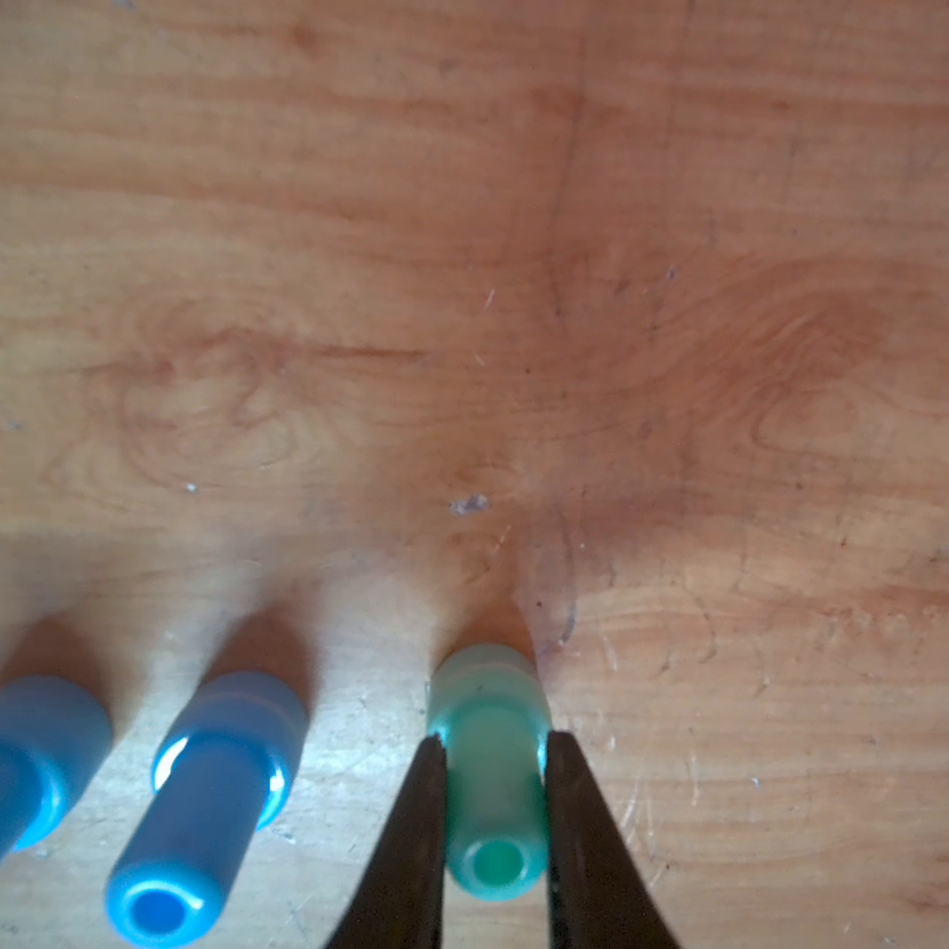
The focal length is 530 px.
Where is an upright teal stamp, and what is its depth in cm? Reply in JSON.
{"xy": [490, 773], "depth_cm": 8.5}
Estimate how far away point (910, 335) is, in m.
0.114
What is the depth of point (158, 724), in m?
0.116
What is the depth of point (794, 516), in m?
0.120
